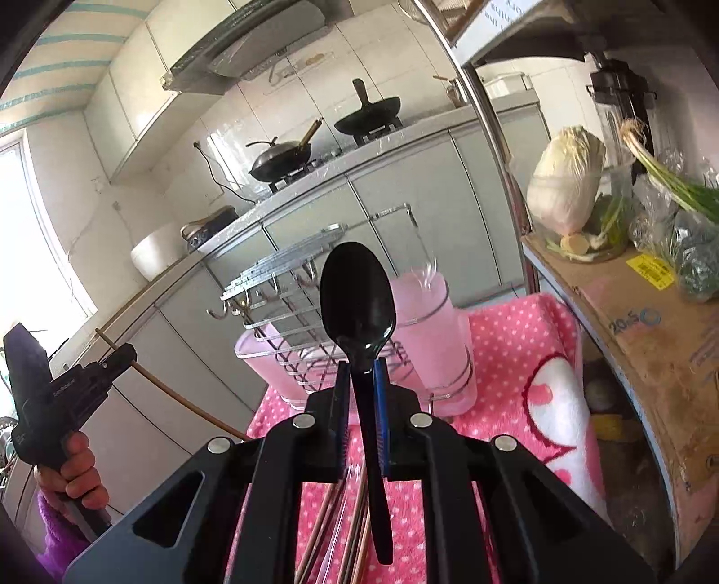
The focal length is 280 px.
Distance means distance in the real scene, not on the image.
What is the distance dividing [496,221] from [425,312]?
91.0cm

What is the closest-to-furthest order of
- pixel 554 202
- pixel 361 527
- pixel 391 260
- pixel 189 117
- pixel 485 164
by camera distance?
pixel 361 527 → pixel 554 202 → pixel 485 164 → pixel 391 260 → pixel 189 117

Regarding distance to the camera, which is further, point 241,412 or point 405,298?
point 241,412

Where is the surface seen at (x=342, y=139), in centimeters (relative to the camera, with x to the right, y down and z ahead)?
(-9.9, -85.6, 133.9)

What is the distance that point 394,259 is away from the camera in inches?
42.35

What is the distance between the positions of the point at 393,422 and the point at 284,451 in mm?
35

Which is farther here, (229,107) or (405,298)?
(229,107)

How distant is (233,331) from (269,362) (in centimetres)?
102.0

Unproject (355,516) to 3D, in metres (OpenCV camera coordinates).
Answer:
(-0.006, 0.239, 0.231)

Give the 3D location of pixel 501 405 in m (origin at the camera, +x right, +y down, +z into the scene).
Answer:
(0.162, 0.126, 0.272)

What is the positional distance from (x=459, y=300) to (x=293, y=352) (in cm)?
94.8

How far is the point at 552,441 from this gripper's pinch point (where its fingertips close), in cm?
23.1

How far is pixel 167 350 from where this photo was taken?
2.775 feet

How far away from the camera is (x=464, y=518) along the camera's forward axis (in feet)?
0.13

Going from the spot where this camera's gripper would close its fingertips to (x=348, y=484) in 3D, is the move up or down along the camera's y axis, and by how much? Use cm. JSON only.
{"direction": "down", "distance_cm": 19.0}

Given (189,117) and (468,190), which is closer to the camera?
(468,190)

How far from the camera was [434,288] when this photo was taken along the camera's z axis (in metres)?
0.23

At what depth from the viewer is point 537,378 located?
0.880 ft

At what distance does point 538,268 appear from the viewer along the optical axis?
1.446 feet

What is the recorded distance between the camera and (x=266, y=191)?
5.013 ft

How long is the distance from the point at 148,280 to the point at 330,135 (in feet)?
4.35

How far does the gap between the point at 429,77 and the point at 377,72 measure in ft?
0.92

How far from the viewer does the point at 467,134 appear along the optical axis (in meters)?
0.79

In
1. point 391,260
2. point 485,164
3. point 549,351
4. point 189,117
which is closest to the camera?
point 549,351

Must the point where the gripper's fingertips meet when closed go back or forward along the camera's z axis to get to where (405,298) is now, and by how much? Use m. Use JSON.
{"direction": "forward", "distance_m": 0.108}

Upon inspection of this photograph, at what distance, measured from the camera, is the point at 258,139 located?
1359 mm

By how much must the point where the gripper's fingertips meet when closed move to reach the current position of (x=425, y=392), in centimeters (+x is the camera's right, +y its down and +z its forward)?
(7.3, 7.3, 16.8)
